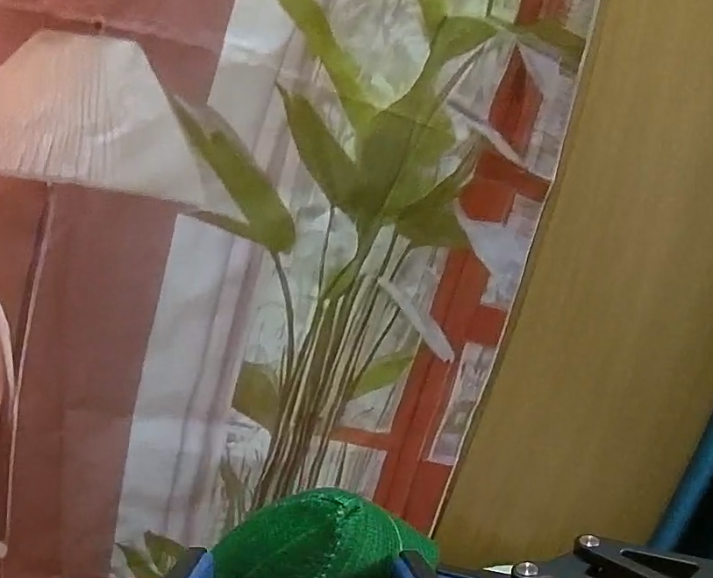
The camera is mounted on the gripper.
In this image, the depth of the point at column 79, row 370 is roughly 52.4 centimeters.
The estimated distance from the point at column 96, row 444 to the point at column 608, row 80 is 66.5 centimeters.
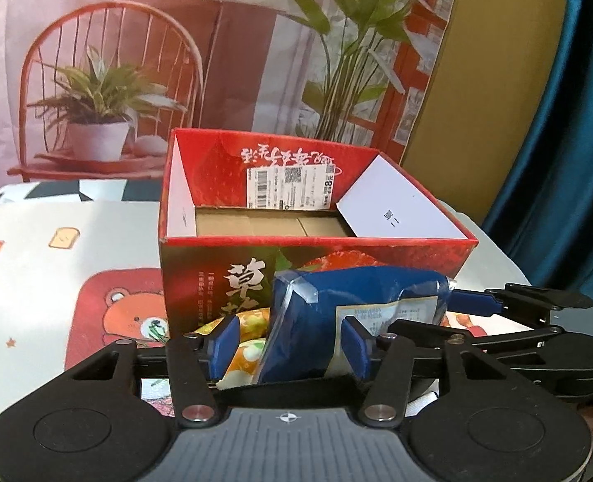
In this image, the depth of the point at column 174, row 360 is roughly 8.1 centimeters.
The estimated distance from the point at column 200, row 50 to the point at column 241, row 41 is 7.8 centimeters.
